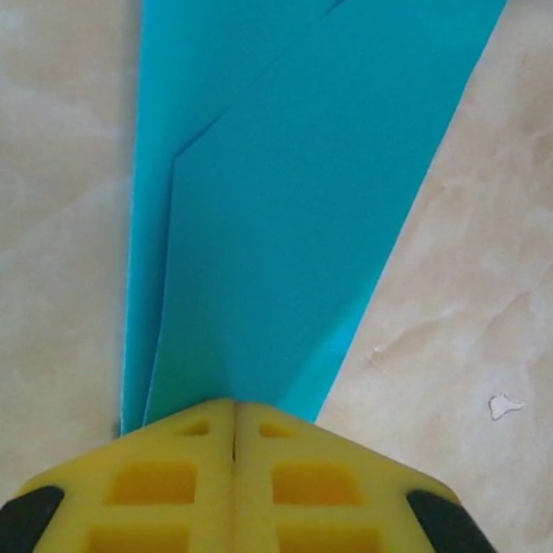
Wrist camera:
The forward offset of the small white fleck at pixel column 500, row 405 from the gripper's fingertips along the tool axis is four centimetres.
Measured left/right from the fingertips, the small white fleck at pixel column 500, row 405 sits seven centimetres right.
